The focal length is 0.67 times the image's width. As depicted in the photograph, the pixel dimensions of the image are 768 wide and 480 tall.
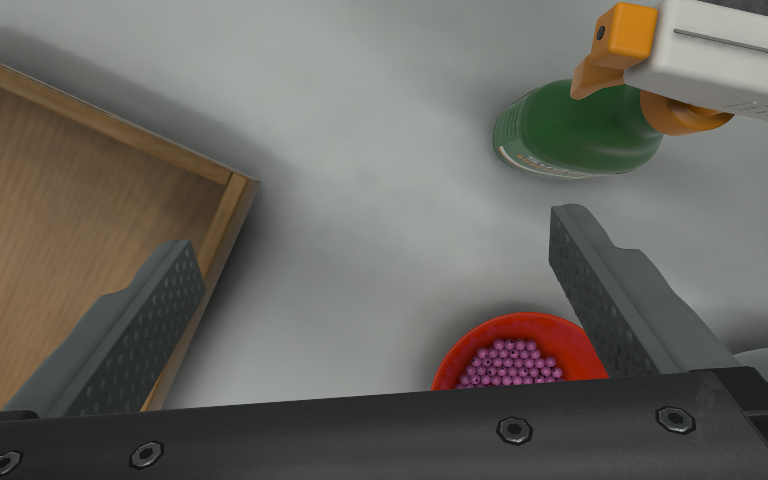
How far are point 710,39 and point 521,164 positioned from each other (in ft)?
0.627

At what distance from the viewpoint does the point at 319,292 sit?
1.267 feet

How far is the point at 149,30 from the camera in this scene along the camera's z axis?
368mm

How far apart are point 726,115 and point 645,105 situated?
0.029 metres

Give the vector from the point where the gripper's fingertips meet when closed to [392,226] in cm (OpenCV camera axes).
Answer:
(1.0, -1.3, 22.0)

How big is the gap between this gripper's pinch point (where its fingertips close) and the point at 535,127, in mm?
171

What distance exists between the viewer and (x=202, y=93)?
37.3 cm

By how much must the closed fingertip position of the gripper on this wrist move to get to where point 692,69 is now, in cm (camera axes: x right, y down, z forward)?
(9.9, -5.6, -0.4)

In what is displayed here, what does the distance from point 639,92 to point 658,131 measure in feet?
0.065

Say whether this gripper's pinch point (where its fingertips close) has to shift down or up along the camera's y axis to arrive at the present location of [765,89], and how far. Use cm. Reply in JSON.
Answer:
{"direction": "up", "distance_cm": 5.1}

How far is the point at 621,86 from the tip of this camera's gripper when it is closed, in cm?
16.5

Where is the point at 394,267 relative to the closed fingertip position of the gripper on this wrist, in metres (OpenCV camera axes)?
(0.012, 0.017, 0.222)

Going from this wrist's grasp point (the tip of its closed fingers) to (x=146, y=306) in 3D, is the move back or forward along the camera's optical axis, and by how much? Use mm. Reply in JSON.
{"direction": "back", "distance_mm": 31}

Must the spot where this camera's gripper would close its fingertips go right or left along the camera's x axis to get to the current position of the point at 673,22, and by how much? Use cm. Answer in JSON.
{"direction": "right", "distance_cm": 9.3}

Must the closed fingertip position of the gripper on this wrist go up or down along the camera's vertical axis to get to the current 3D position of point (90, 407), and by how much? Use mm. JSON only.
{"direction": "down", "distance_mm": 32}

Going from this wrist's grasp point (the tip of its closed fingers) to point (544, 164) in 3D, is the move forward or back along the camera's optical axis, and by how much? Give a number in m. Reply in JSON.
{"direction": "forward", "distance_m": 0.155}

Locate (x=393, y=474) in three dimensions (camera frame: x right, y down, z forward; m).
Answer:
(0.001, 0.029, 0.065)

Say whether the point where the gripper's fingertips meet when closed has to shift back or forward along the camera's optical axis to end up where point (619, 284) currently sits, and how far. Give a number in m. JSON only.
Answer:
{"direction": "back", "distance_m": 0.048}

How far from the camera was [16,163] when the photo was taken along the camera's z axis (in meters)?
0.362

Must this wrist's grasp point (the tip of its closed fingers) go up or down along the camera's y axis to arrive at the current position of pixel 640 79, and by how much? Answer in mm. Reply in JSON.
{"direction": "up", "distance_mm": 56}
